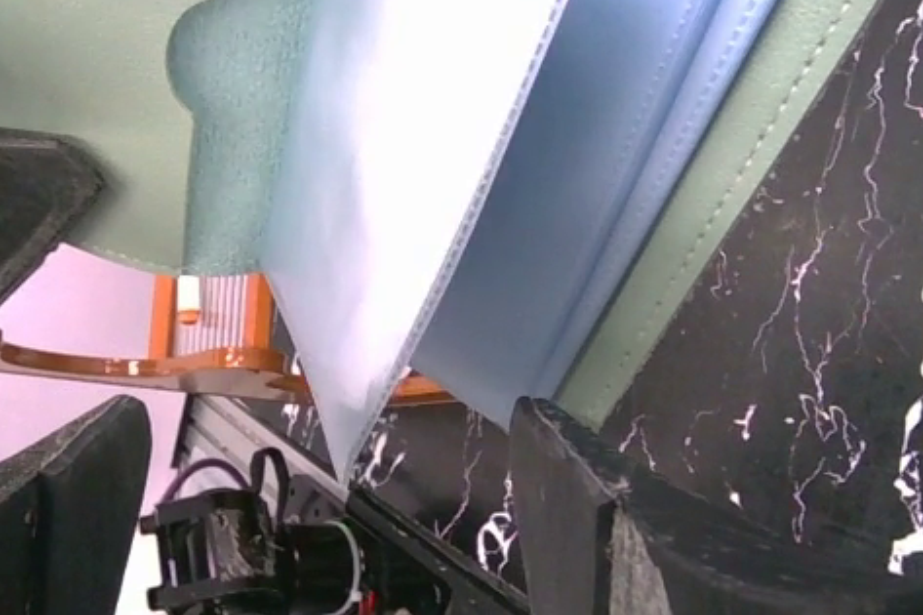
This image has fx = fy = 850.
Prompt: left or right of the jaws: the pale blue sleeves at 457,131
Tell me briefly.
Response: The answer is right.

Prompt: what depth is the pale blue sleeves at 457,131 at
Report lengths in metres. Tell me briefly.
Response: 0.119 m or so.

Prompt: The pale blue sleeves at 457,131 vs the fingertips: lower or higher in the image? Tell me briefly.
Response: In the image, the pale blue sleeves at 457,131 appears higher than the fingertips.

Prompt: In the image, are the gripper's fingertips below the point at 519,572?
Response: No.

